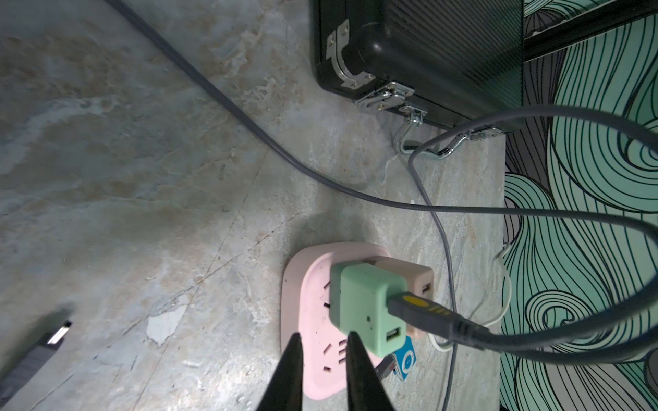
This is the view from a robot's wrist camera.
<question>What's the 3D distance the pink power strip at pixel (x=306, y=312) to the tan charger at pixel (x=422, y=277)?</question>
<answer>77 mm</answer>
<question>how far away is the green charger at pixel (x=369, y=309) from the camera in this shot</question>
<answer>129 mm</answer>
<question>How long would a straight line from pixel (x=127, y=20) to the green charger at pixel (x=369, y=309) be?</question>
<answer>190 mm</answer>
